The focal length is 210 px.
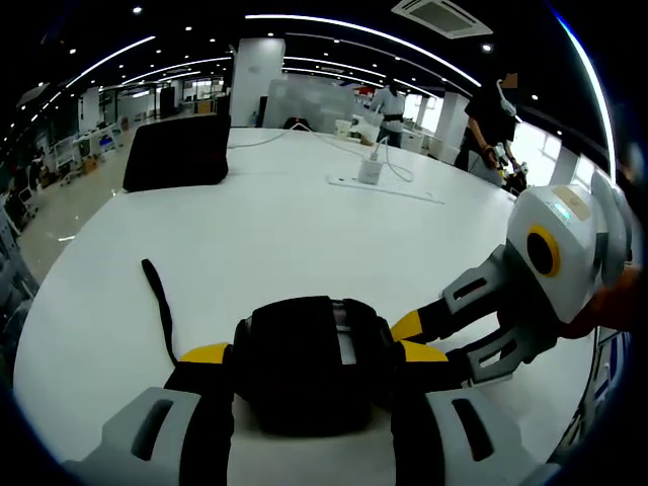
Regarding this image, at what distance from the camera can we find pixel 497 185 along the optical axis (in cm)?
113.8

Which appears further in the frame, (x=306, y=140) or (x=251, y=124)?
(x=251, y=124)

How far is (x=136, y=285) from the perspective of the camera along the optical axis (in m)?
0.169

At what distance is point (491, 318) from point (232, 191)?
44.9 centimetres

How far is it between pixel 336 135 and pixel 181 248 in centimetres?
82.4

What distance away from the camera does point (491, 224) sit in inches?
18.35

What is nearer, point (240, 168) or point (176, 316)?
point (176, 316)

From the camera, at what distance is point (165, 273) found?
19.1 centimetres

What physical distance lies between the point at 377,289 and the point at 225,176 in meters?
0.350

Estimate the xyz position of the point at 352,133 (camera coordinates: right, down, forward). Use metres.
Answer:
(0.154, -0.504, 0.851)

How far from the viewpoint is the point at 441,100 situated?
446.2 centimetres

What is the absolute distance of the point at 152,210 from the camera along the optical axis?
27.4 cm

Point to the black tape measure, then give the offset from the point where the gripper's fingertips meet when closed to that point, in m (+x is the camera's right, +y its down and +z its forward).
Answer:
[305,389], offset (-0.008, -0.004, -0.047)

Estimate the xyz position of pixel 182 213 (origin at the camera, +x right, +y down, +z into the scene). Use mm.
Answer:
(-208, -51, 278)

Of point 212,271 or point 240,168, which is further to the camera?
point 240,168

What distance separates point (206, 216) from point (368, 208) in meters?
0.269

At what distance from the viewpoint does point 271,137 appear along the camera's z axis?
731 millimetres

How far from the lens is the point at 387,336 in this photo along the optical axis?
0.093m
